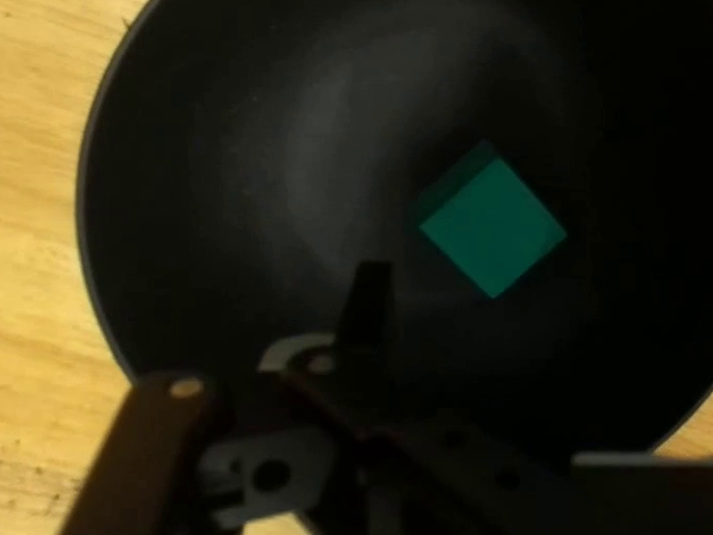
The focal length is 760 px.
1. How wide is the blue block at (495, 230), so I know how far to open the claw (millimetres)?
39 millimetres
2. The blue block at (495, 230) is how far from the black bowl at (203, 101) (millimetres)?
89 millimetres
3. What depth does the camera see the blue block at (495, 230) at (millimetres)?
222 millimetres
